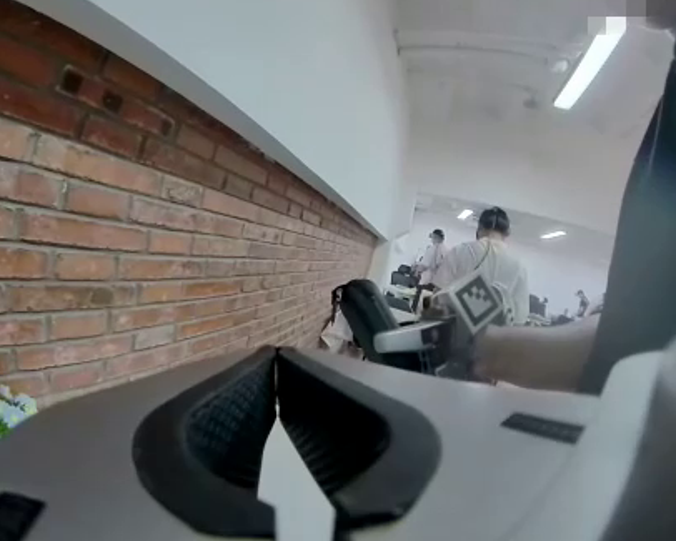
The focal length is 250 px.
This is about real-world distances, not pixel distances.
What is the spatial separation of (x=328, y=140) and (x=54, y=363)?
0.930 m

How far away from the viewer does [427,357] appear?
355 millimetres

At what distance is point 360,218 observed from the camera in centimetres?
162.7

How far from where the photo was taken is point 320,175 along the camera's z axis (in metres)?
0.779

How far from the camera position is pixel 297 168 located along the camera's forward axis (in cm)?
73.2

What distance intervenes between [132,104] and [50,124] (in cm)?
15.0

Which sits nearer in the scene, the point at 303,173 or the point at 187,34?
the point at 187,34

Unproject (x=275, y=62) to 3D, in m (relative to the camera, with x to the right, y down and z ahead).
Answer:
(-0.107, -0.434, 0.408)

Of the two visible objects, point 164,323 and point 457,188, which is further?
point 457,188

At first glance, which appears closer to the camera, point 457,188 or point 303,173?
point 303,173

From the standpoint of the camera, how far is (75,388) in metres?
0.316

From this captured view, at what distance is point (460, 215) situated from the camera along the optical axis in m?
4.951

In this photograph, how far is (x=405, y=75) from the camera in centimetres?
213.9

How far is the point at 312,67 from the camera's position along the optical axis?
54.7cm

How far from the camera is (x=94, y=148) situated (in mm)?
246

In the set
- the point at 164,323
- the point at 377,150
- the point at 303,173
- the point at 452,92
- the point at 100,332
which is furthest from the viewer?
the point at 452,92

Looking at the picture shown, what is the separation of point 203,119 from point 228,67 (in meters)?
0.176

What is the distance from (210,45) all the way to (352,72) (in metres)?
0.748

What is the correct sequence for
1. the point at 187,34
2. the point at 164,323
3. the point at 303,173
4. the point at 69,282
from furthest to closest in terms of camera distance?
the point at 303,173, the point at 164,323, the point at 69,282, the point at 187,34

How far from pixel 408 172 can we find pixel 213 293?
298.8 centimetres

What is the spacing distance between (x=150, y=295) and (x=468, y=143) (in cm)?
353.3

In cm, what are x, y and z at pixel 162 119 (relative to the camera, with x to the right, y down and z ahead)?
(-32.3, -28.8, 34.4)

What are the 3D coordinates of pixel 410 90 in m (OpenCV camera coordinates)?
(0.932, -1.969, 2.481)
